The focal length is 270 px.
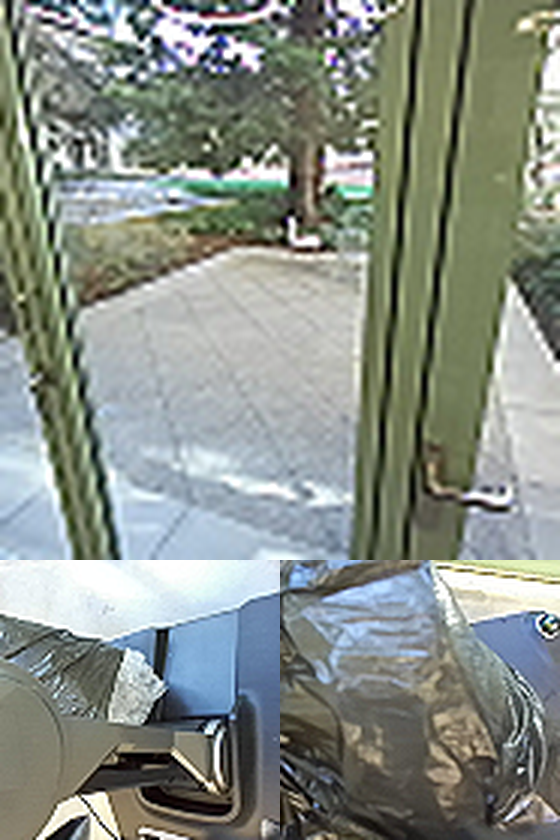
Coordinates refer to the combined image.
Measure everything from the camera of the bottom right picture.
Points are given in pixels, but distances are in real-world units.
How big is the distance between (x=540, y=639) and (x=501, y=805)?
0.558 meters

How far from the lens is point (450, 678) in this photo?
0.419 ft

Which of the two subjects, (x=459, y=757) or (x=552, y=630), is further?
(x=552, y=630)

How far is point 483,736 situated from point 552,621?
590mm

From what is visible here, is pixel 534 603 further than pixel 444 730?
Yes

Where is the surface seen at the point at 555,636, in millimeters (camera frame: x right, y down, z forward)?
(283, -134, 633)

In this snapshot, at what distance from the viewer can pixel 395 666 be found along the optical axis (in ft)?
0.407

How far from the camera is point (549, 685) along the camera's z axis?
583mm

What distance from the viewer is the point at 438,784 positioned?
0.411ft

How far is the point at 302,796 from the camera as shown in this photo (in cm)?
12.7

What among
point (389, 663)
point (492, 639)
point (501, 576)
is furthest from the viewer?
point (501, 576)

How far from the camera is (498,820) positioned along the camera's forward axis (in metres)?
0.137

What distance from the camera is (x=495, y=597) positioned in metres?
0.976

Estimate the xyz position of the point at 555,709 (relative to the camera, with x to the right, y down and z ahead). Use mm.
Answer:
(250, 17, 560)

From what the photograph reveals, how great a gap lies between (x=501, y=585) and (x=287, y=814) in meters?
1.036

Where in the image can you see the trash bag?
(380, 712)

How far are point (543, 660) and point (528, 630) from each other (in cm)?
7.3

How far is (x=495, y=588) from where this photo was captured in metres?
0.985
